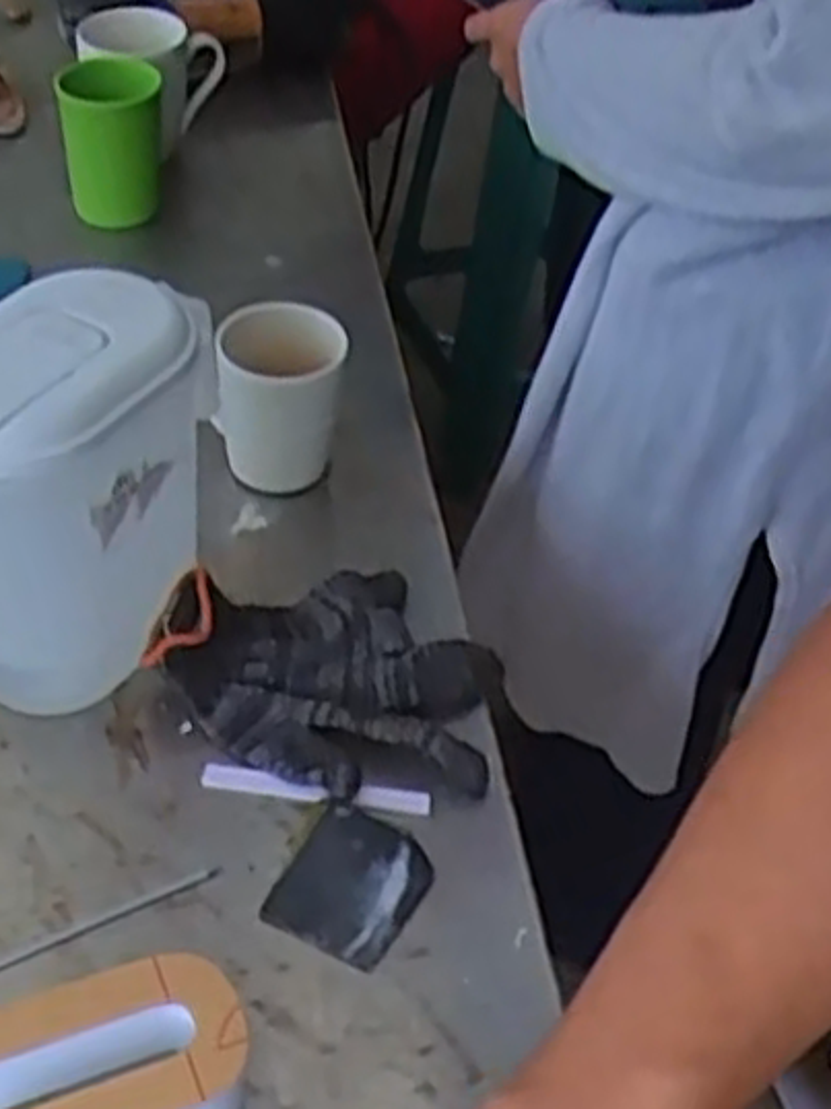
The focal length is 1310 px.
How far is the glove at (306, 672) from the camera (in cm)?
65.2
